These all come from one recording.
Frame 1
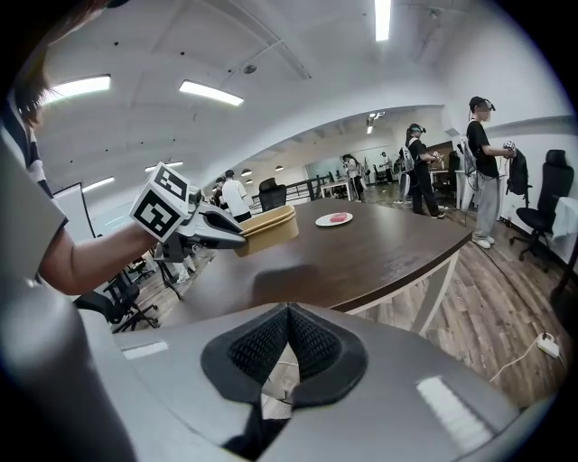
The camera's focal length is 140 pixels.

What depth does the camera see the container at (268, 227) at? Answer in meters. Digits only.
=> 0.26
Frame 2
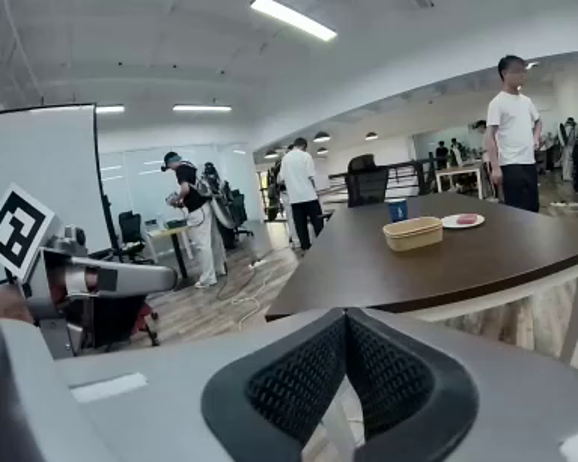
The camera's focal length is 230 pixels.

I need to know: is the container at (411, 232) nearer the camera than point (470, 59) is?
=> Yep.
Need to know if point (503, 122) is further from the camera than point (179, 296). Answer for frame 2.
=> Nope.
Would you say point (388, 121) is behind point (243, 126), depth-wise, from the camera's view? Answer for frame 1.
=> Yep.
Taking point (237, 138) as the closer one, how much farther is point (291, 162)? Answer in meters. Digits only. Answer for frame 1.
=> 1.29
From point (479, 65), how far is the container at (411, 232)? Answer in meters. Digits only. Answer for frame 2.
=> 3.42
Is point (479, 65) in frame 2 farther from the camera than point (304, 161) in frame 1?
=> Nope.
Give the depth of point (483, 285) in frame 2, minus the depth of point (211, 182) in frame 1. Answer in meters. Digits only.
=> -4.07
